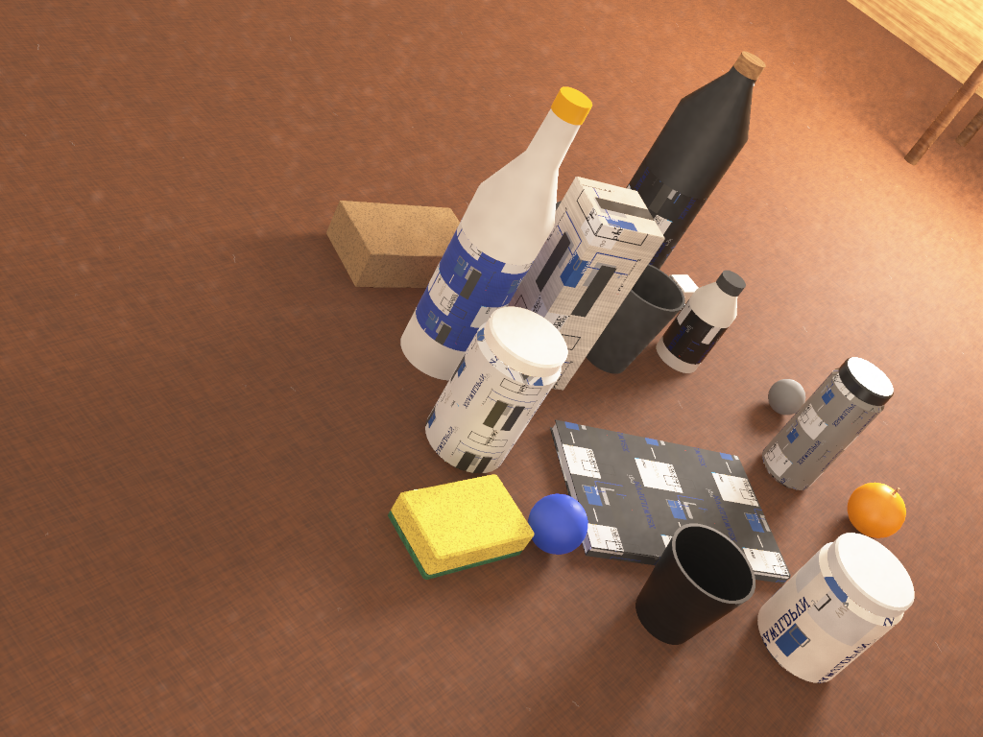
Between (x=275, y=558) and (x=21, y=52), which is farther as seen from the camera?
(x=21, y=52)

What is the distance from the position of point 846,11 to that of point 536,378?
100.87 inches

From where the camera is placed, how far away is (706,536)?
2.924 ft

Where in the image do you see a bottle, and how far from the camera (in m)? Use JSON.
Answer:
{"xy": [701, 322], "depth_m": 1.163}

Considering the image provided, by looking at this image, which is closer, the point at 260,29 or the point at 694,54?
the point at 260,29

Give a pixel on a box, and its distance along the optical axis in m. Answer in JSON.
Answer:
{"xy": [391, 242], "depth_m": 1.057}

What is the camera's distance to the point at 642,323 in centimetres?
108.4

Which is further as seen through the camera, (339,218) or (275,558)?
(339,218)

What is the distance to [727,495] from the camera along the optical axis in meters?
1.052

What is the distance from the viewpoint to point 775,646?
918 mm

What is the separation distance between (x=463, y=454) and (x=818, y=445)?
1.331 ft

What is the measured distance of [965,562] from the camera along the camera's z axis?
1.175m

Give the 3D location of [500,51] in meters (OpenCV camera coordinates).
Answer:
(0.015, -0.509, 1.663)

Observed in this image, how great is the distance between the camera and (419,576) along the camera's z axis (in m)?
0.821

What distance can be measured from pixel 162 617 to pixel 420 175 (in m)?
0.714

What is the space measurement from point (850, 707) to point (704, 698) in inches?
6.35

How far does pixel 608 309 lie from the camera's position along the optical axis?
1.008 m

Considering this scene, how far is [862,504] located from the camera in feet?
3.618

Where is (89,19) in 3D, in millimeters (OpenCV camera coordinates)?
(-465, -404, 1201)
